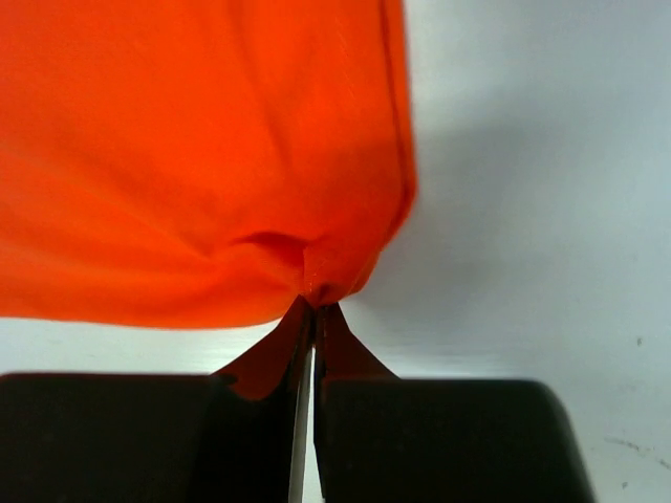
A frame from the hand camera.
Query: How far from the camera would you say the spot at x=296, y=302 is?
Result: 13.2 cm
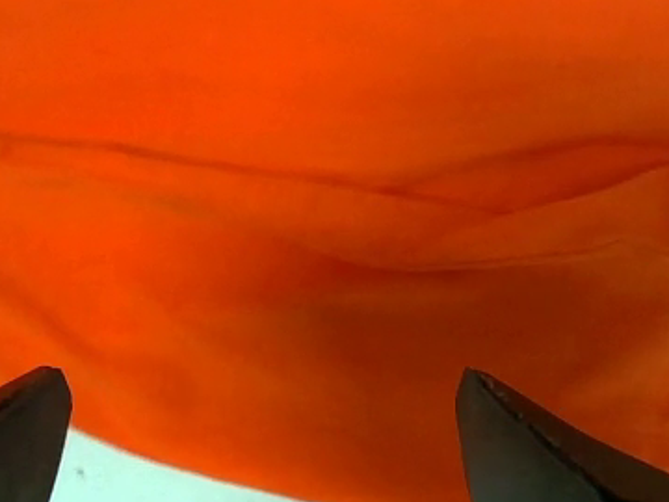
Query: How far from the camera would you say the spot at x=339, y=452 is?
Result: 25.4 cm
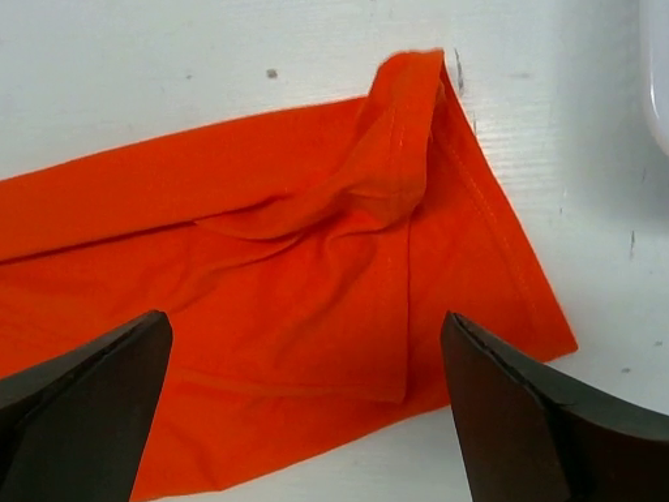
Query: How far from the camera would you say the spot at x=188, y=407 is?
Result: 33.0 cm
